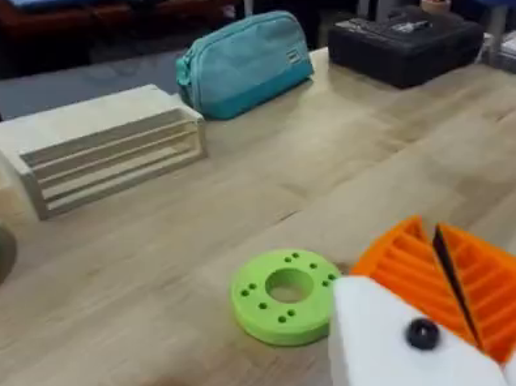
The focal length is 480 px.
depth to the teal pouch: 63.2 centimeters
the slatted wooden block distance to camera: 48.0 centimeters
the slatted wooden block span: 18.5 centimeters
